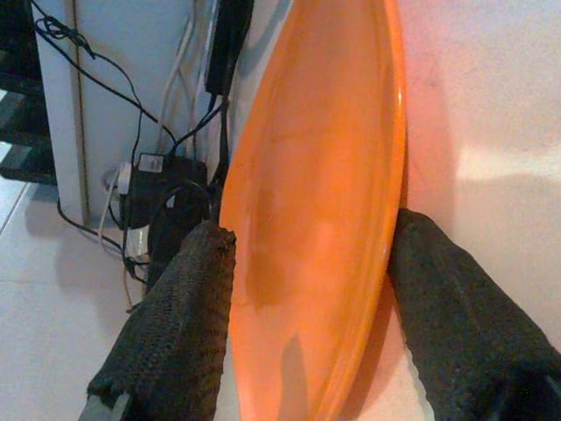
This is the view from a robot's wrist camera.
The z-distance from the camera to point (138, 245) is 522 mm.
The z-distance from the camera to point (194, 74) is 490 mm.
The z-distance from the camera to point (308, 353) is 149 mm.
